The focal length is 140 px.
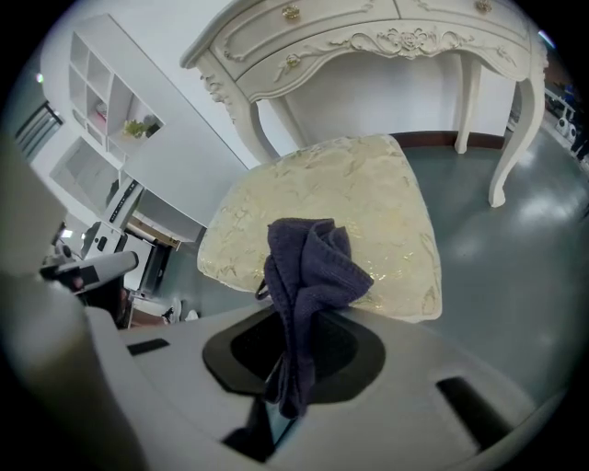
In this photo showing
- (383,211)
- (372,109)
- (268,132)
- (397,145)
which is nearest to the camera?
(383,211)

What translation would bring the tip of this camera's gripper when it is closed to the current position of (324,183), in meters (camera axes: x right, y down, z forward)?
(0.041, -0.108, 0.049)

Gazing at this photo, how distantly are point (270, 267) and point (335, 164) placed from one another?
0.486 feet

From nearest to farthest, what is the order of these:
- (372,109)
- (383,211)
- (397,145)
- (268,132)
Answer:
1. (383,211)
2. (397,145)
3. (372,109)
4. (268,132)

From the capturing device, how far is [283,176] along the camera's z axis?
0.203 m

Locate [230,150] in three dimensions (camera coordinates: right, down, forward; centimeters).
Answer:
(-48.9, -60.2, 90.2)

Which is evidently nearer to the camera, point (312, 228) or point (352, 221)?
point (312, 228)

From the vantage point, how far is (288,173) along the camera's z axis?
0.202 meters

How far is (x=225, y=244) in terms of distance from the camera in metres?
0.187

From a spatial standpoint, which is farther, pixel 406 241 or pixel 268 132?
pixel 268 132

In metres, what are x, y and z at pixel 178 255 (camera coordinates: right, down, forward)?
(-1.313, 0.281, 1.262)

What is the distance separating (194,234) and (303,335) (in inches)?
58.10

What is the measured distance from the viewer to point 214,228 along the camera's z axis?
227 millimetres

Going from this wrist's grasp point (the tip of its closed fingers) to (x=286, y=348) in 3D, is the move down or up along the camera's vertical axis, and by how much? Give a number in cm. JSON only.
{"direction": "down", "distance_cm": 3.2}

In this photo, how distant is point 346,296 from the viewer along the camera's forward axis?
0.079 metres

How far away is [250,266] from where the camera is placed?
14.7 cm

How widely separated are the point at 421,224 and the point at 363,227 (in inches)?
2.18

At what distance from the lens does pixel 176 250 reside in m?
1.338

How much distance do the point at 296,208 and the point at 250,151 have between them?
0.385m

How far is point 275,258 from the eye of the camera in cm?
9.6

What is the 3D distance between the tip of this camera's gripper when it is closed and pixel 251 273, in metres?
0.055

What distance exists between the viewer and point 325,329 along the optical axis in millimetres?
70

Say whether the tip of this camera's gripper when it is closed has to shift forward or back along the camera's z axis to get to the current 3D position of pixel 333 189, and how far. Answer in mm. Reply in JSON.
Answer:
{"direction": "forward", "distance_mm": 38}

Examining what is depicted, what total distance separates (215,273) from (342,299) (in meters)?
0.177

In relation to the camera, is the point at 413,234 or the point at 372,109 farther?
the point at 372,109

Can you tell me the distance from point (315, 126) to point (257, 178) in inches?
27.30

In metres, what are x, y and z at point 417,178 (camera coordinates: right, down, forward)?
(0.614, -0.264, 0.539)
